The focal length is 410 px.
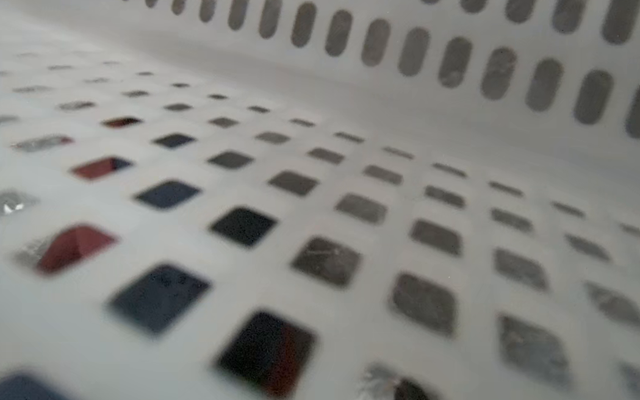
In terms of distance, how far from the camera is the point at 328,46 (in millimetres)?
99

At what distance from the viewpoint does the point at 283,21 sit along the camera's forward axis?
0.101 metres

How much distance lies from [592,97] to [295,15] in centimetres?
6.9

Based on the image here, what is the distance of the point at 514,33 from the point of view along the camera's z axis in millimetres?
87

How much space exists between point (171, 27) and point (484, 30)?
0.081 metres

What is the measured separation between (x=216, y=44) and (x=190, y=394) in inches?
3.38

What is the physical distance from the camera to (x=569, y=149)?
88 mm

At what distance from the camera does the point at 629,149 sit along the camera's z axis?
0.279 feet

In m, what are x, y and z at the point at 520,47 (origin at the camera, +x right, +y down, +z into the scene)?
(0.043, -0.031, 0.087)

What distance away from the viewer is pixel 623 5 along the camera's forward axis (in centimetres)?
8.0

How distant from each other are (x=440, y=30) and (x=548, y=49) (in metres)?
0.023

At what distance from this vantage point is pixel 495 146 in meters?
0.093

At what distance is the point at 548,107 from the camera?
0.088 meters

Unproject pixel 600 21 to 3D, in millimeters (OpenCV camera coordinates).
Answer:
(57, -34, 81)

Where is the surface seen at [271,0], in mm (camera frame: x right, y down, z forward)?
(-13, -48, 102)

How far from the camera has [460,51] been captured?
0.299 ft
